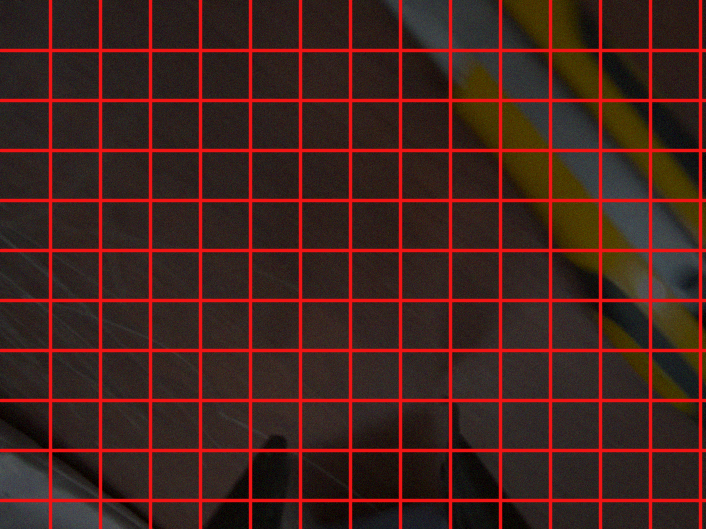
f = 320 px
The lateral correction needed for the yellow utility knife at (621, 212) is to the right.
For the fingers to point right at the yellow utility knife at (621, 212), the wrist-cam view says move up.
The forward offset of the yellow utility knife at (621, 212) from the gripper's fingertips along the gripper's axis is 0.3 inches.
